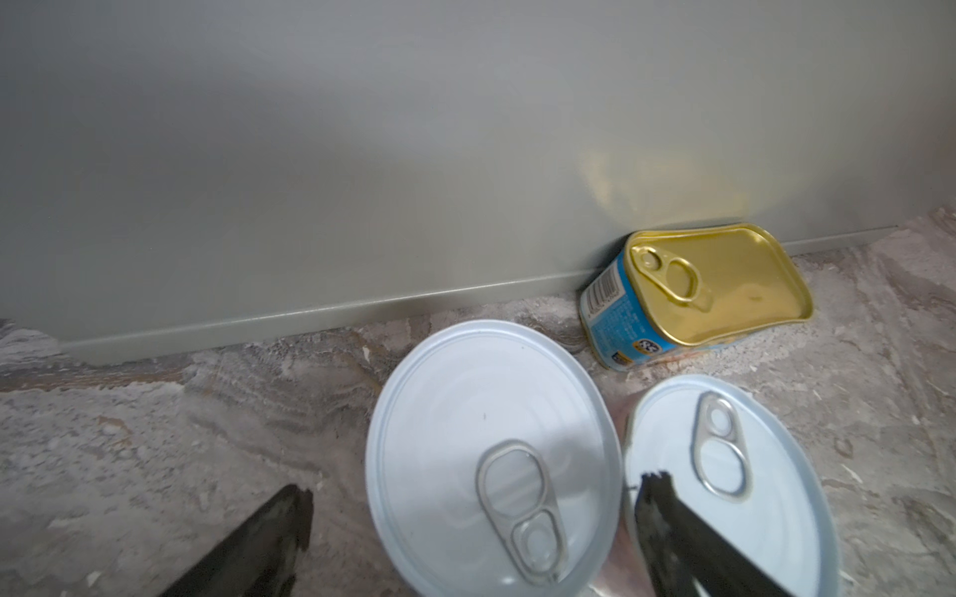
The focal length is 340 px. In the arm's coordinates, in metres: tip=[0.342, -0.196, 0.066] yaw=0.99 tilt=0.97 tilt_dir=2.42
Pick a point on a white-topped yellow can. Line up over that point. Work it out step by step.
White-topped yellow can: at (492, 439)
Where the gripper would land: (465, 501)
Error right in the image ~ 0.007 m
Error up in the image ~ 0.015 m
Image right, in the arm's axes = (cos(yaw), sin(yaw)) = (cos(0.99), sin(0.99)) = (0.549, 0.836)
Image up, in the arm's axes = (-sin(yaw), cos(yaw)) = (-0.836, 0.549)
Move = error right * image right + error up * image up = 0.007 * (0.549, 0.836) + 0.015 * (-0.836, 0.549) = (-0.009, 0.014) m
New position = tip + move = (0.342, -0.196) + (-0.009, 0.014) = (0.333, -0.182) m
Length of the move = sqrt((-0.009)**2 + 0.014**2) = 0.017 m
Lined up already (within 0.02 m)? 0.017 < 0.02, so yes
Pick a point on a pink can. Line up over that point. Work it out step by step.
Pink can: at (725, 465)
Where the gripper would land: (465, 501)
Error right in the image ~ 0.088 m
Error up in the image ~ 0.009 m
Image right, in the arm's axes = (cos(yaw), sin(yaw)) = (cos(0.99), sin(0.99)) = (0.549, 0.836)
Image up, in the arm's axes = (-sin(yaw), cos(yaw)) = (-0.836, 0.549)
Move = error right * image right + error up * image up = 0.088 * (0.549, 0.836) + 0.009 * (-0.836, 0.549) = (0.041, 0.079) m
New position = tip + move = (0.342, -0.196) + (0.041, 0.079) = (0.383, -0.117) m
Length of the move = sqrt(0.041**2 + 0.079**2) = 0.089 m
Lined up already (within 0.02 m)? 0.089 >= 0.02, so no
